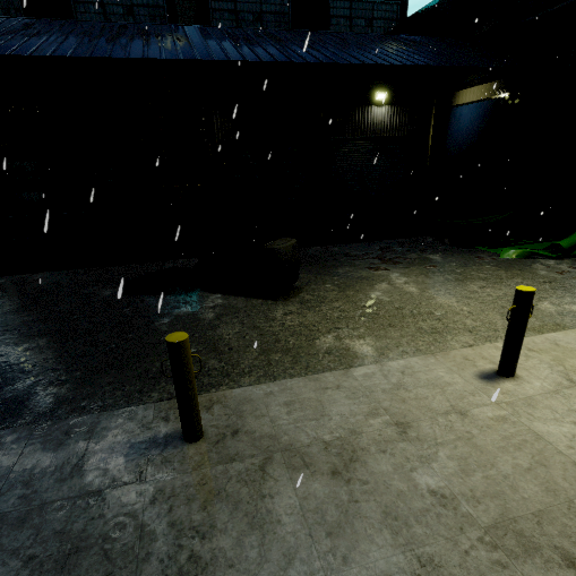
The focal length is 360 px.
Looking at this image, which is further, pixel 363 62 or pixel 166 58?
pixel 363 62

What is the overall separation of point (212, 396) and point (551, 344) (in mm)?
5080

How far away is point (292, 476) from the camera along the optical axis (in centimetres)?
321

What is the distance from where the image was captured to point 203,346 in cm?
607

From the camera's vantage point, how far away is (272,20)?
1922cm

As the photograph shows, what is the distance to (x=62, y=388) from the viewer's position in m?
4.97

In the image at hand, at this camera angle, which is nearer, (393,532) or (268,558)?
(268,558)

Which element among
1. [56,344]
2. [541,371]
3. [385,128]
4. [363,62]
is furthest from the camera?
[385,128]

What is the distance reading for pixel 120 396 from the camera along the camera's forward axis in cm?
475

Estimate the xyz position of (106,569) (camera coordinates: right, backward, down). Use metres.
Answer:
(-1.32, -2.45, 2.05)

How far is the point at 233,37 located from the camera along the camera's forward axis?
1408cm

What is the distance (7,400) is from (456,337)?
683 cm

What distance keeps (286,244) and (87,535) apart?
6180 mm

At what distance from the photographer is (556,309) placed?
714cm

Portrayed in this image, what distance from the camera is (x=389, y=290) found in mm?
8519

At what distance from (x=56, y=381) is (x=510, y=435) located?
5.89m

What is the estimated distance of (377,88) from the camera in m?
18.4

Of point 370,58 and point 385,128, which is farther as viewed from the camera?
point 385,128

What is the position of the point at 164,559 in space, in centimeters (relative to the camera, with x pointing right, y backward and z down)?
(-92, -251, 202)

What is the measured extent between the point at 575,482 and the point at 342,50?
1465 centimetres

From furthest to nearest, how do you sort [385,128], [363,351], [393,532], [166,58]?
[385,128] → [166,58] → [363,351] → [393,532]

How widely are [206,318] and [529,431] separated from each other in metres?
5.53

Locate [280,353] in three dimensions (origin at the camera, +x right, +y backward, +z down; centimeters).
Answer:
(-13, -576, 108)
